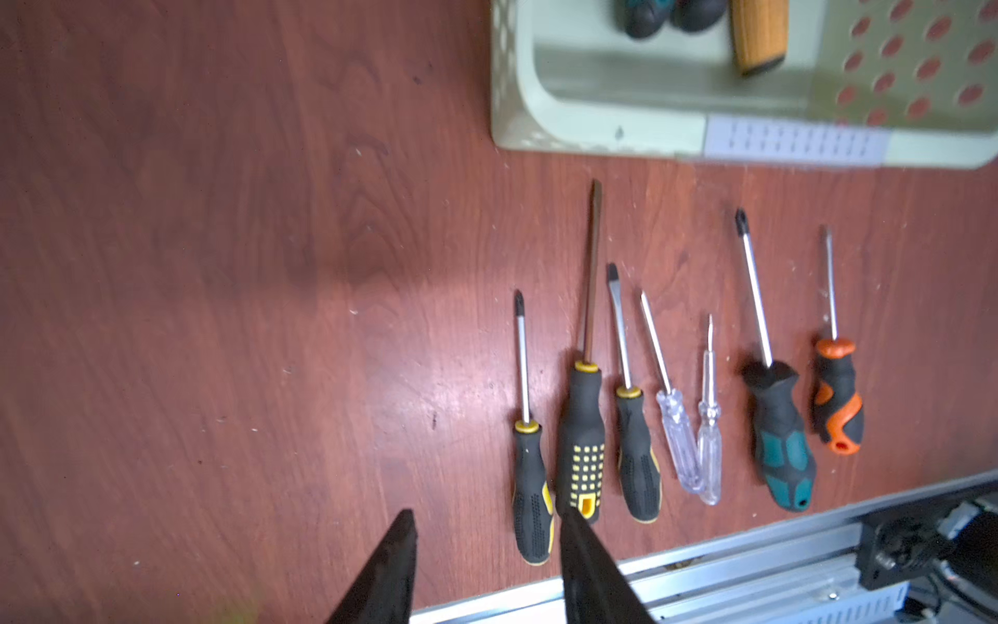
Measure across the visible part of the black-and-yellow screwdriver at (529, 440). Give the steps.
True span ≈ 15.7 cm
Opposite edges: (521, 293), (536, 564)
Span in pixels = √((536 − 521)² + (564 − 293)²) = 271 px
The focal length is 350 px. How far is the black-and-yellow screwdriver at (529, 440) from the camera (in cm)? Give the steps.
Depth = focal length × true span ÷ span in pixels = 350 × 15.7 ÷ 271 = 20.3 cm
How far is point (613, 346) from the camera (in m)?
0.22
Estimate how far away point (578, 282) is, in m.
0.21
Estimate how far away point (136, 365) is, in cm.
17.3
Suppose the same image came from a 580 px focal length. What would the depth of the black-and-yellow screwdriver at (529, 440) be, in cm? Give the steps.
Depth = focal length × true span ÷ span in pixels = 580 × 15.7 ÷ 271 = 33.6 cm
